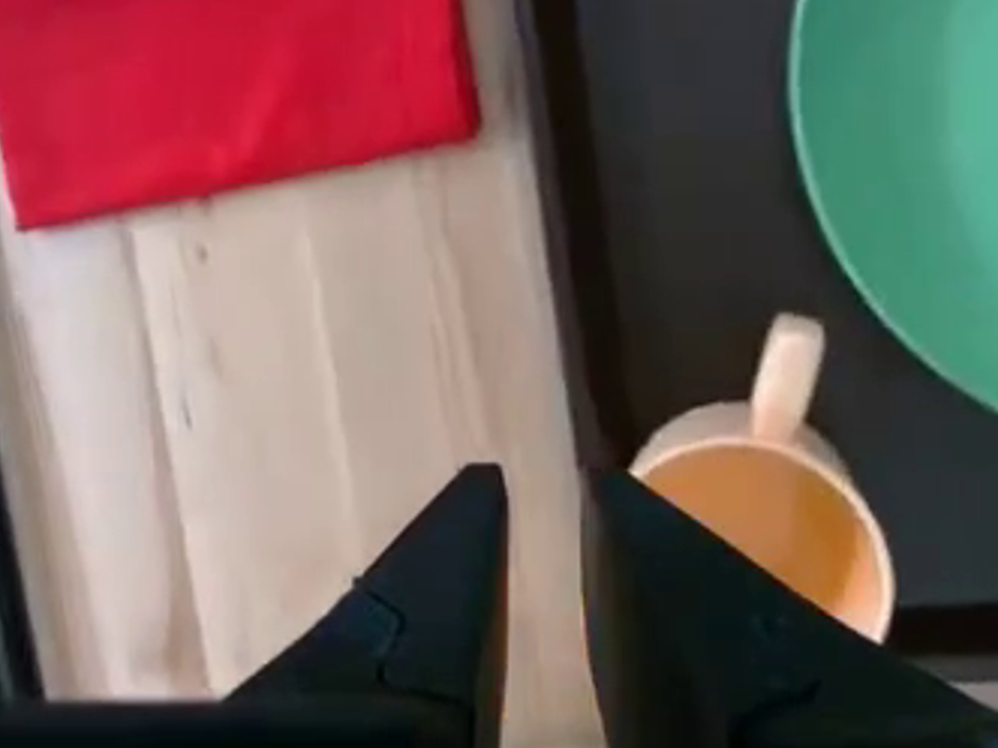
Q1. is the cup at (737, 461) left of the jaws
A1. no

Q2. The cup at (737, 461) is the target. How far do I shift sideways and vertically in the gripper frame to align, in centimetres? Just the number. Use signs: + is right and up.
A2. (6.9, -7.3)

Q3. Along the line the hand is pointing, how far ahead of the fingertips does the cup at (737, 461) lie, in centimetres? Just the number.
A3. 16.0

